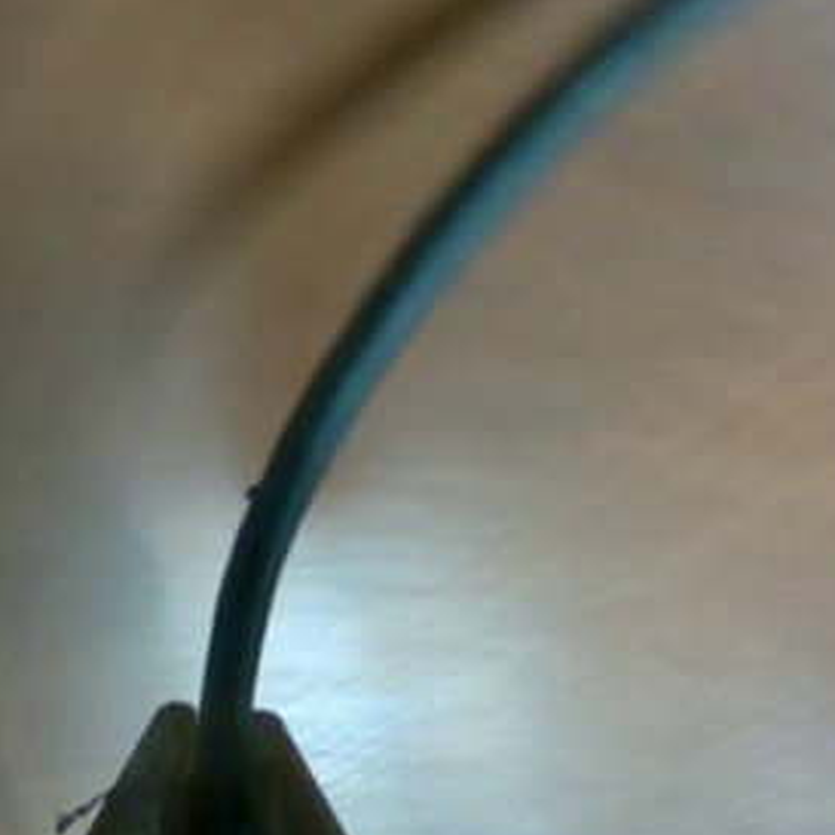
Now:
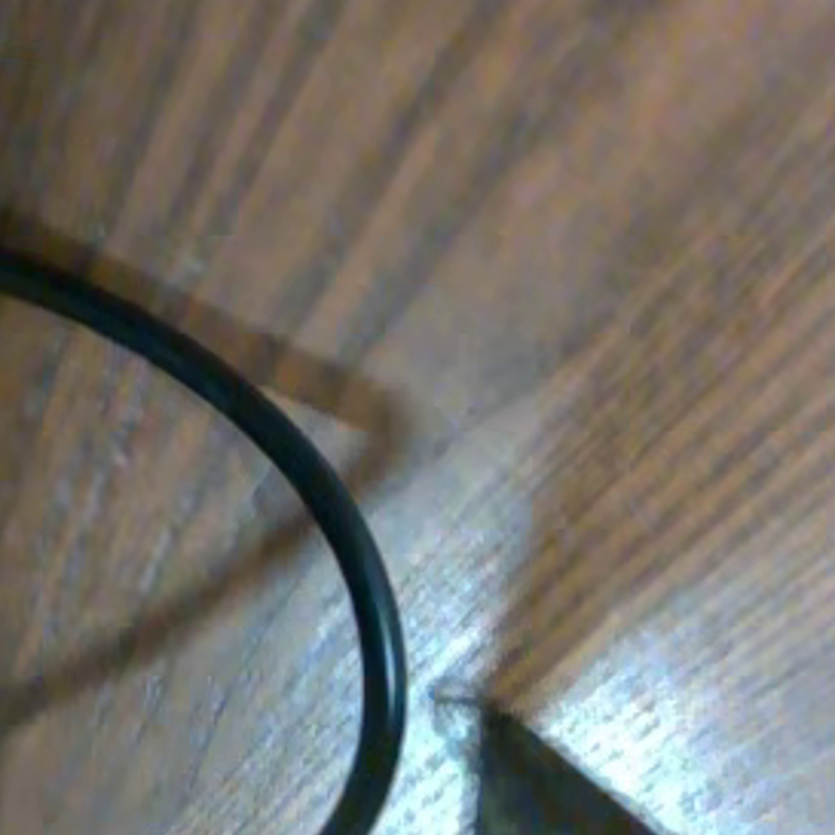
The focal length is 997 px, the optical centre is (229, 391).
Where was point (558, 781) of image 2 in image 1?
on the gripper
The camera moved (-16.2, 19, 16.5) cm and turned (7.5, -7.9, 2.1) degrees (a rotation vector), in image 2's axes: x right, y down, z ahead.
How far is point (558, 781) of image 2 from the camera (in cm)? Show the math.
Match in image 1: it moves with the camera, so can't triangulate
Depth ≈ 7.5 cm
